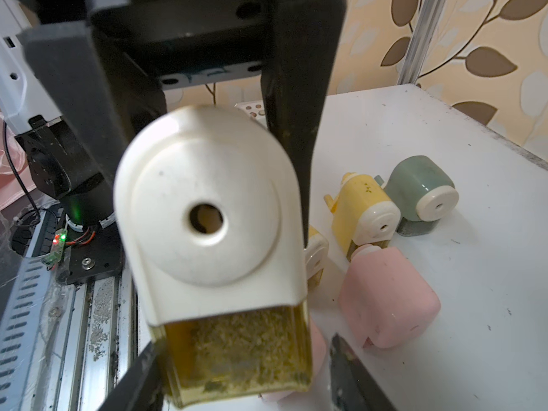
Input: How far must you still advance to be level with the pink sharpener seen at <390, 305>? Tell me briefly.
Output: Around 10.7 cm to go.
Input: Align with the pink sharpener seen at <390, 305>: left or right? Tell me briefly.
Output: Hmm, right.
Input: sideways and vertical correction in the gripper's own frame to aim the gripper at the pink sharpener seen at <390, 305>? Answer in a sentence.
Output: Move 11.4 cm to the right and 8.8 cm down.
